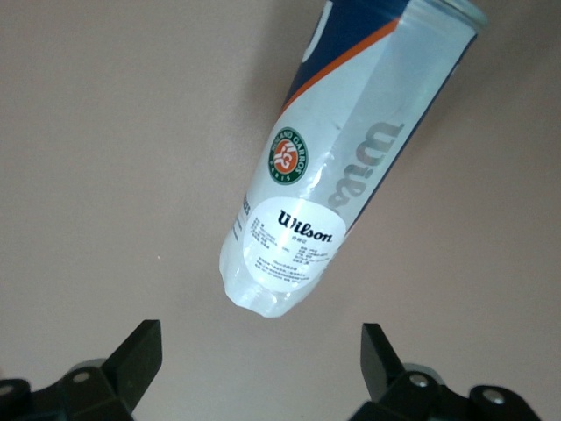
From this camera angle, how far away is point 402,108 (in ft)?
0.52

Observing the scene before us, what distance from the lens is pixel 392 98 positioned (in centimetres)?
15.4

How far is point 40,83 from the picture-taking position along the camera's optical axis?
0.802ft

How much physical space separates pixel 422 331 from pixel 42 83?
37.9cm

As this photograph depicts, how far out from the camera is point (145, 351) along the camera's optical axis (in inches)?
5.27

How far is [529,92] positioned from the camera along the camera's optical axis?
0.21m

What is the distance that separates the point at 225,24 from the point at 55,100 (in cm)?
14.2

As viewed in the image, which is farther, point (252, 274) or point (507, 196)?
point (507, 196)

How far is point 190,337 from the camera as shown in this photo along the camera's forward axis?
1.200 feet

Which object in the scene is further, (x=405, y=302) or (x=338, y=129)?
(x=405, y=302)

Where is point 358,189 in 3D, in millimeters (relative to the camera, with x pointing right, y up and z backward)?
(41, 14, -183)

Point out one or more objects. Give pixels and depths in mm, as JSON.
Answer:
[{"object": "can", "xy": [341, 174], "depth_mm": 175}]

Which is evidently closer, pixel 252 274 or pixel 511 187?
pixel 252 274

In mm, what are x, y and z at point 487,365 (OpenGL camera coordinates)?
(203, -150, -334)

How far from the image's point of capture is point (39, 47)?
0.761 feet

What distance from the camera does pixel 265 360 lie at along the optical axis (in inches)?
14.56

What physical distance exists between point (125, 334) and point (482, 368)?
1.240ft

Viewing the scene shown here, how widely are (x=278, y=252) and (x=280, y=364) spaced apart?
8.57 inches
